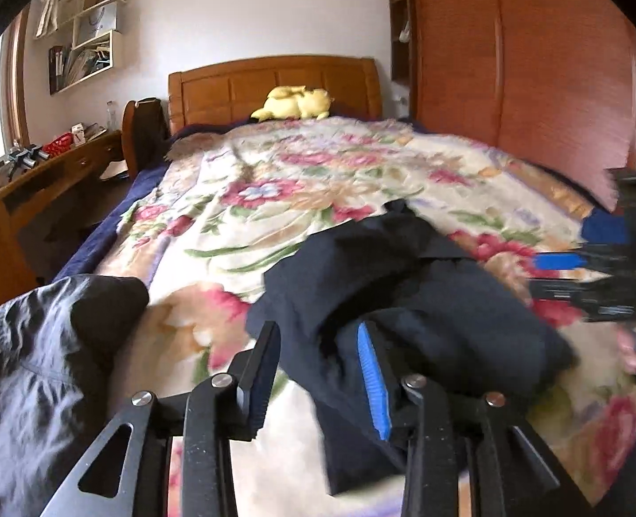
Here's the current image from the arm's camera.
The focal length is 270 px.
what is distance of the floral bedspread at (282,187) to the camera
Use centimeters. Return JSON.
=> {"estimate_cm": 68.3}
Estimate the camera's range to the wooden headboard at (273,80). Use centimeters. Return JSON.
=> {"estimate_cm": 152.9}
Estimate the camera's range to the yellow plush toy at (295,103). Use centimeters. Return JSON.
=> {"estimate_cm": 142.0}
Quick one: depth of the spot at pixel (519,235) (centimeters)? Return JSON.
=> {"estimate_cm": 45.2}
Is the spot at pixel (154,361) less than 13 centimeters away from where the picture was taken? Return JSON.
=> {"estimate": false}
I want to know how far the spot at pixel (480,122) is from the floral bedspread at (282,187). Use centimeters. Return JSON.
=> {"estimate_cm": 110.7}
